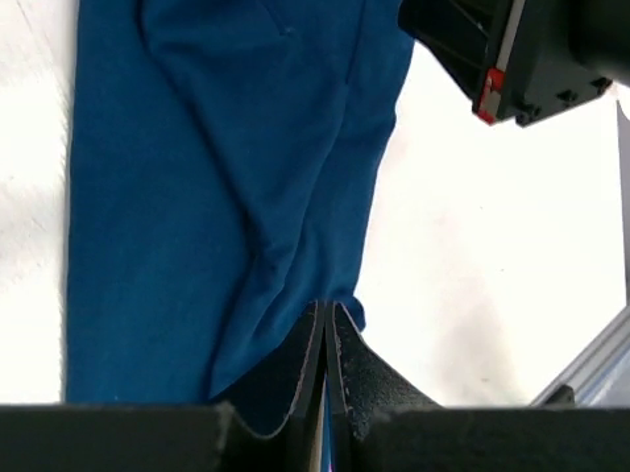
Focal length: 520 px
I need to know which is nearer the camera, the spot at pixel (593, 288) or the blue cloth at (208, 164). The blue cloth at (208, 164)
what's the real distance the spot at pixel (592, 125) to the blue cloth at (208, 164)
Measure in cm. Approximately 42.2 cm
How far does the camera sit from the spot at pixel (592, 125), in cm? Approximately 52.6 cm
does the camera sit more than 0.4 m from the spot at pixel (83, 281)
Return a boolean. False
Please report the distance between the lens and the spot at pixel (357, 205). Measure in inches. Approximately 14.2 in
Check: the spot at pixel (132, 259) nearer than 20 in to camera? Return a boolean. True
